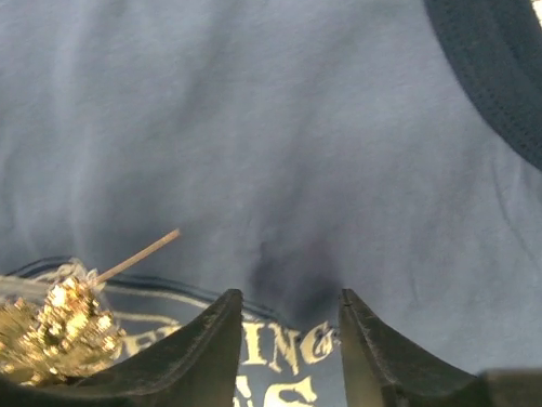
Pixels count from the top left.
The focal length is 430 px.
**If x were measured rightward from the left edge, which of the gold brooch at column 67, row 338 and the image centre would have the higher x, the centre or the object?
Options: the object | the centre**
the centre

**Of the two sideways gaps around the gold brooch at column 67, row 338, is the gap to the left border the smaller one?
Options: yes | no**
yes

